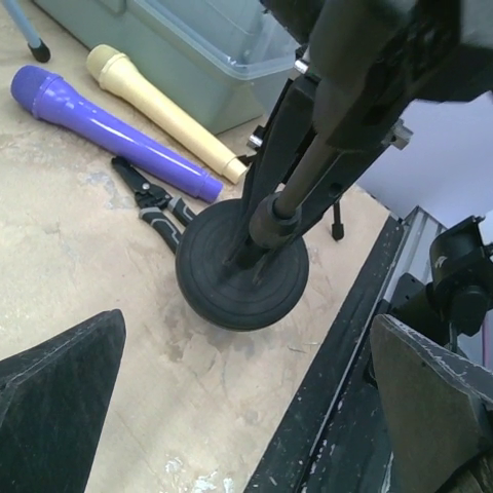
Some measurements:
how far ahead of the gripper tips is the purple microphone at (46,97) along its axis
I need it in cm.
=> 32 centimeters
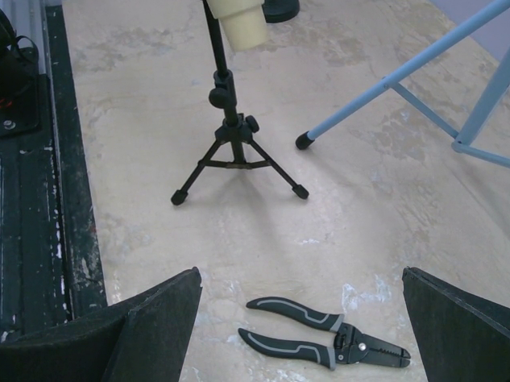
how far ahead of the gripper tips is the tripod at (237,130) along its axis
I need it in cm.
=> 26 centimeters
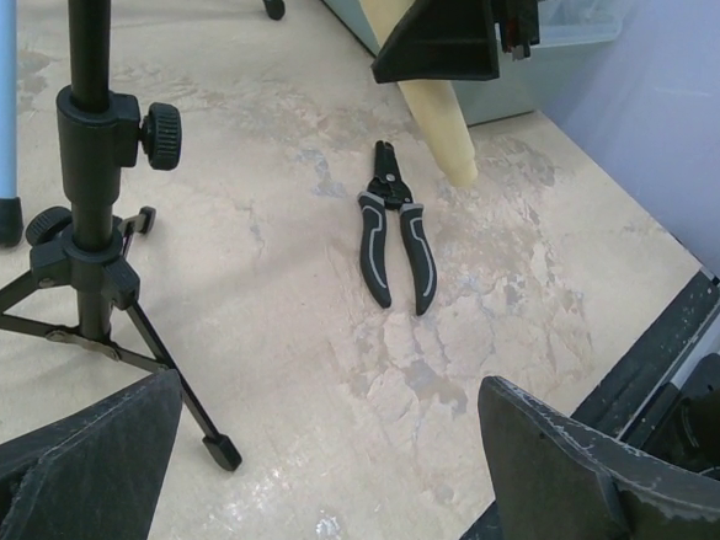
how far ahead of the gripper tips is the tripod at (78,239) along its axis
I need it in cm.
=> 7 centimeters
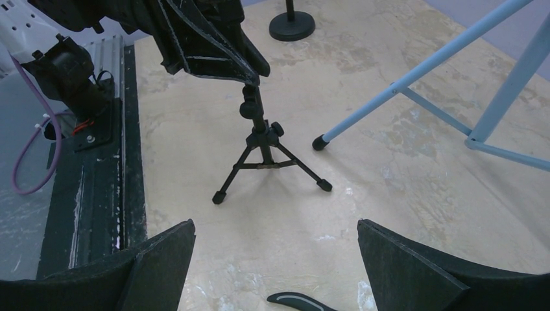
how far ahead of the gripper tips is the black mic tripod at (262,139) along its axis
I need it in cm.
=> 20 centimeters
